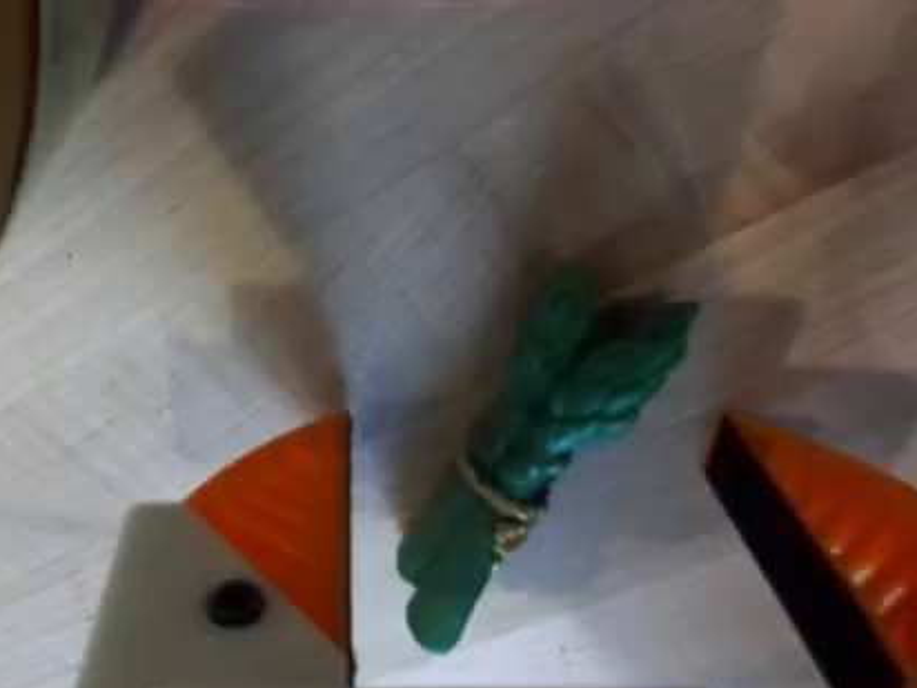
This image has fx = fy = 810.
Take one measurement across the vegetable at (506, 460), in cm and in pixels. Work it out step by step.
Actual span ≈ 8.6 cm
Edge pixels: (410, 586), (626, 303)
Apparent span = sqrt((626 - 410)^2 + (586 - 303)^2) = 356 px
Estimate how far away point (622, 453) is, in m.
0.20
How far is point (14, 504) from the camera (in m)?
0.22
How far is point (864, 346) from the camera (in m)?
0.18
